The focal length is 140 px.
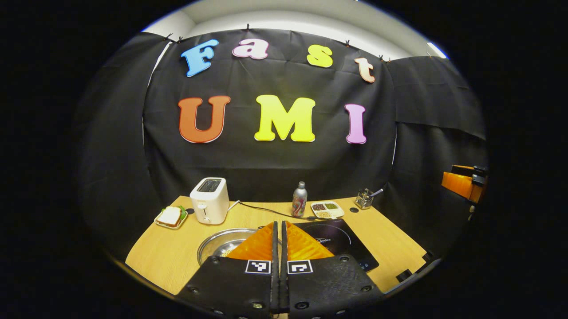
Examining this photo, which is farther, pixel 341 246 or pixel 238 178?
pixel 238 178

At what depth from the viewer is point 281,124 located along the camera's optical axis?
2.334 feet

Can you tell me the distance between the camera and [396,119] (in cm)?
76.4

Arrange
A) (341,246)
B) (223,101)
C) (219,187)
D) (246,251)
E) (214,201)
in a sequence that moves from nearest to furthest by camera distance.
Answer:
(246,251), (341,246), (214,201), (219,187), (223,101)

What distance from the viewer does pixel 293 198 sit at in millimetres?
590

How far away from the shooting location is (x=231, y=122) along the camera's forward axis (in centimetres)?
66.7

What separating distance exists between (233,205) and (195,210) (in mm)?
232

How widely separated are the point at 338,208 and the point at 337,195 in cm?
23.1

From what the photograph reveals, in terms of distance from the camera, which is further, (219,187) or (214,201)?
(219,187)

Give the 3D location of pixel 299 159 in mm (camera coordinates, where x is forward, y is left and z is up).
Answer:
(764, -90, 14)

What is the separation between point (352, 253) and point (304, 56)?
3.706 ft

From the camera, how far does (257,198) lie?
2.465 ft

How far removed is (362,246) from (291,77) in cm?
94.6

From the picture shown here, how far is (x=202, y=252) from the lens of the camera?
0.923 ft

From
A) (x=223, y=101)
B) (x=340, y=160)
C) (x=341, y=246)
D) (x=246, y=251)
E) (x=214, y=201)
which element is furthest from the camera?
(x=340, y=160)

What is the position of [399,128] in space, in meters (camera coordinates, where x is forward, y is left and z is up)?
(0.759, -0.859, 0.279)

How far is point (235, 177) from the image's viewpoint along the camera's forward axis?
28.08 inches

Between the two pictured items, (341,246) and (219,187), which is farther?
(219,187)

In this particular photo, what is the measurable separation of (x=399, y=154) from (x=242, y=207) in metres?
1.09

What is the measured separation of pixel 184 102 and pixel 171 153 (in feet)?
1.10

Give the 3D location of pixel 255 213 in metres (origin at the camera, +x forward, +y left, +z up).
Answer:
(0.617, 0.128, -0.279)

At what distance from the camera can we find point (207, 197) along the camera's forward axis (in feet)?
1.50

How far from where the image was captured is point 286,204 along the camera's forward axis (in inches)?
28.22
